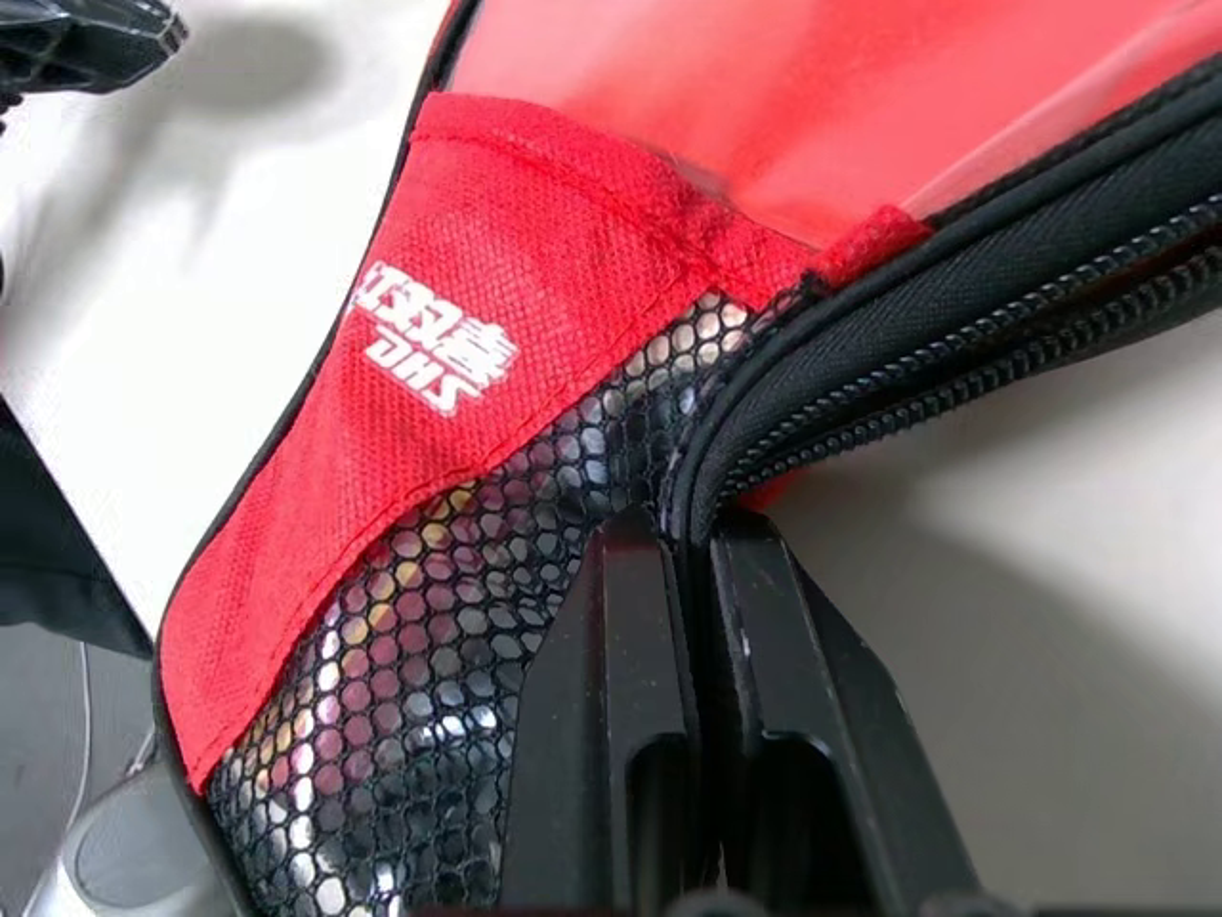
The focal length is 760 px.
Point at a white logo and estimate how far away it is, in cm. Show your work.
Pixel: (447, 354)
Opposite edges: (398, 380), (450, 302)
Apparent span = √((450 - 398)² + (380 - 302)²) = 94 px
Actual span ≈ 1.4 cm
Distance from the camera = focal length · actual span / apparent span = 760 · 1.4 / 94 = 11.3 cm
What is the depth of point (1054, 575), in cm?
8.9
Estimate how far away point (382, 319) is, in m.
0.116
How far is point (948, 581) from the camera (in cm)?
9.3
